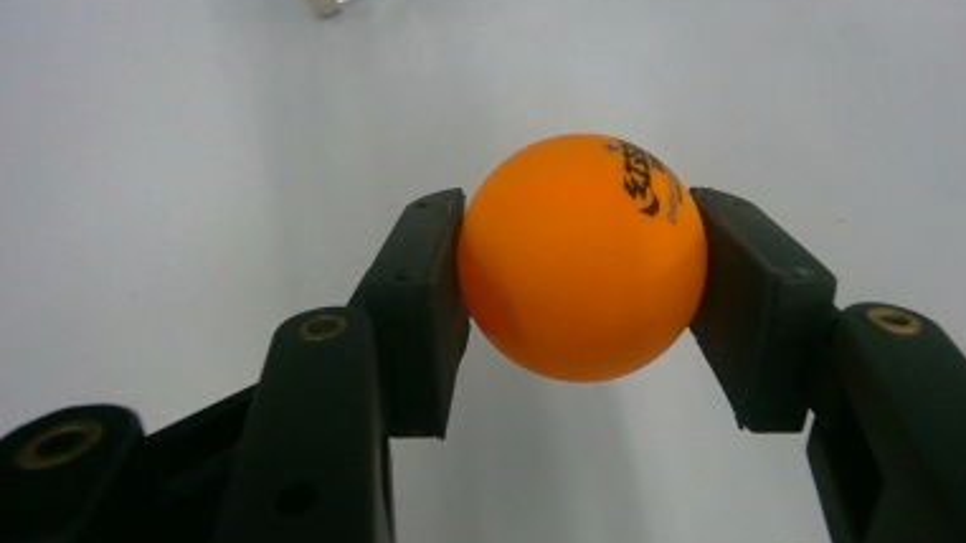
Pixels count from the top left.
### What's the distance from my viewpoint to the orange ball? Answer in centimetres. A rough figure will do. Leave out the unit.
8

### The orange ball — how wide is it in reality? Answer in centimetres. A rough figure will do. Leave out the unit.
4

